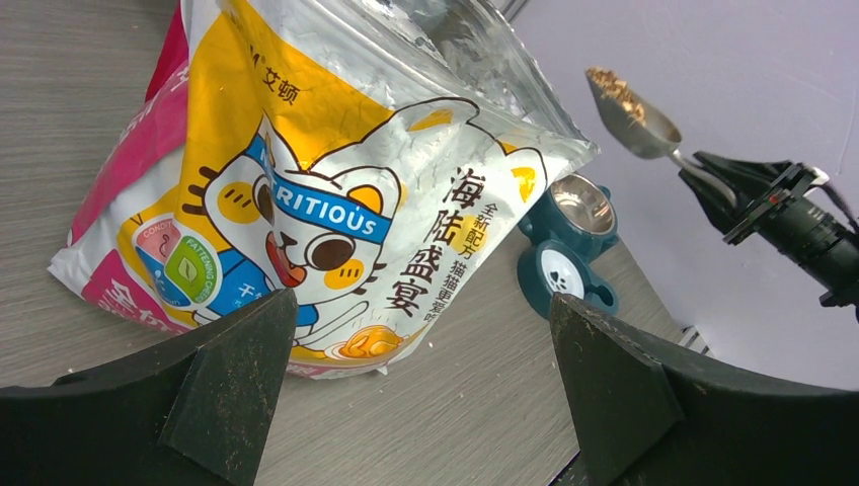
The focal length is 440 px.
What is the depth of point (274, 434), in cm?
35.0
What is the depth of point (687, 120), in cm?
73.4
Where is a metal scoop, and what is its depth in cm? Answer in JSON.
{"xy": [651, 139], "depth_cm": 48.7}
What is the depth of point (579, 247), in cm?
64.8
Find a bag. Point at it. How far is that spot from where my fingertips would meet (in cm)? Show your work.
Where the fingertips would meet: pixel (420, 298), depth ≈ 14.9 cm
Bag: pixel (317, 172), depth ≈ 19.8 cm
Ahead = object depth − fingertip depth = 19.8 − 14.9 = 4.9 cm
Right of the fingertips ≈ -4.8 cm
Down from the fingertips ≈ -5.1 cm
Total distance = √(ahead² + right² + down²) = √(4.9² + (-4.8)² + (-5.1)²) = 8.5 cm
